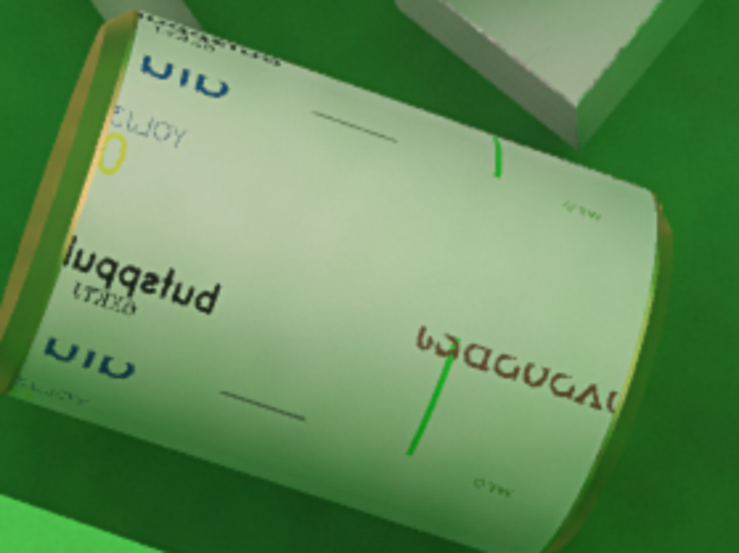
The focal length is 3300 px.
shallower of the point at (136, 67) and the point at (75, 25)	The point at (136, 67)
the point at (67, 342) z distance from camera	575 mm
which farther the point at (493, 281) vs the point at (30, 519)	The point at (493, 281)
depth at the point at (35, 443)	663 mm
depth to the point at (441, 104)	666 mm
